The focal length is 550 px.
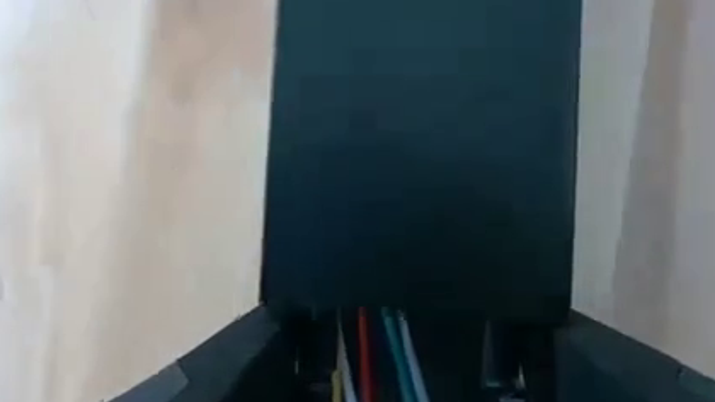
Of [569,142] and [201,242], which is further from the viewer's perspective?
[201,242]

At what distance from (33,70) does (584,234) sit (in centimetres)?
16.2

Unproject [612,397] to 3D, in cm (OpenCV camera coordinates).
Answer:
(3.4, 2.6, 7.2)

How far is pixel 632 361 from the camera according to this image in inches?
2.91

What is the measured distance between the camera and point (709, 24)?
6.08 inches

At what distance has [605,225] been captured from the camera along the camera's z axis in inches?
5.92

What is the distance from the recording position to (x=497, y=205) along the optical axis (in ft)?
0.281

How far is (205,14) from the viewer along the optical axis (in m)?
0.159

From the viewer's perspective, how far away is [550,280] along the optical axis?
0.084 meters

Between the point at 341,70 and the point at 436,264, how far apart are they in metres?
0.034

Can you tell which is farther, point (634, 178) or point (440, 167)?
point (634, 178)

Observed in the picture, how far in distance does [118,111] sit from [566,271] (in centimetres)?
12.9

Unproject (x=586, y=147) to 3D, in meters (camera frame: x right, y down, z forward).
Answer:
(0.063, -0.015, 0.152)

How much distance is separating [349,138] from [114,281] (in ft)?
0.321

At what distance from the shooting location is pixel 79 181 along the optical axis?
0.155 metres

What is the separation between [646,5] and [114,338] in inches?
6.87

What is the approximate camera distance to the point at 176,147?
6.11 inches

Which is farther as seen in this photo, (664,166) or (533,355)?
(664,166)

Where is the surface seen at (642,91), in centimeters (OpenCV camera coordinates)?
(7.9, -3.0, 15.3)

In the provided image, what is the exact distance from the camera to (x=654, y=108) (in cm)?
15.3
